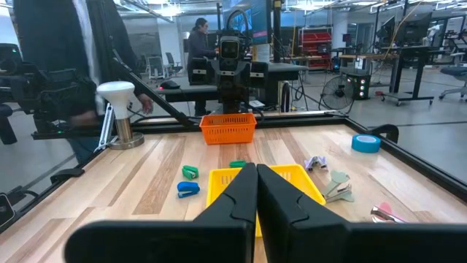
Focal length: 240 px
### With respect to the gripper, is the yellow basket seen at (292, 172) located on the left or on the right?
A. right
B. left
A.

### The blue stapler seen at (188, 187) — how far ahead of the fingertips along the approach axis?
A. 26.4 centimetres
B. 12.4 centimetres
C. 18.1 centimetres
A.

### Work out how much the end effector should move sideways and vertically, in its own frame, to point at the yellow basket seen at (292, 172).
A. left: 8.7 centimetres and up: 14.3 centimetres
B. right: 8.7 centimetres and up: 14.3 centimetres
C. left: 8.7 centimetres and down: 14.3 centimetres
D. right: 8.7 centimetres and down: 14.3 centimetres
D.

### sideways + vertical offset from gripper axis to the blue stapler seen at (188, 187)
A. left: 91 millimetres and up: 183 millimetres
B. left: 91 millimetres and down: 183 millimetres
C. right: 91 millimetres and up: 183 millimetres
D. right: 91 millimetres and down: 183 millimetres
B.

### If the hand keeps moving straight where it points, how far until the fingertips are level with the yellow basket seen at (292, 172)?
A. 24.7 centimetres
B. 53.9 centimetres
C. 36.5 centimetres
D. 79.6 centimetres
A.

